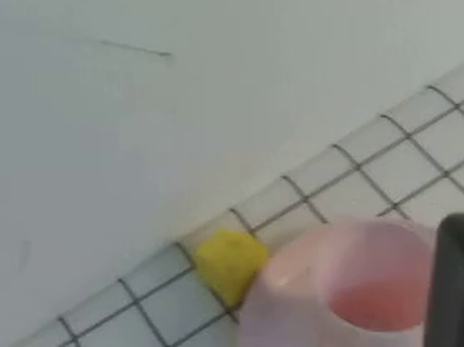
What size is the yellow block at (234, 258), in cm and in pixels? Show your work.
True size ≈ 4.5 cm
Edges: (208, 285), (255, 238)
Size in pixels = √((255 - 208)² + (285 - 238)²) = 66 px
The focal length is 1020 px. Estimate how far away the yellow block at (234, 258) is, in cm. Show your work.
Distance from the camera = focal length · true size / size in pixels = 1020 · 4.5 / 66 = 69.5 cm
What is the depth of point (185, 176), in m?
0.64
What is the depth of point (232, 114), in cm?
62.6
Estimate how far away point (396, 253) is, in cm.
65.9
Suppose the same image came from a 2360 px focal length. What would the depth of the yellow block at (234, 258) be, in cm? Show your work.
Distance from the camera = focal length · true size / size in pixels = 2360 · 4.5 / 66 = 160.9 cm
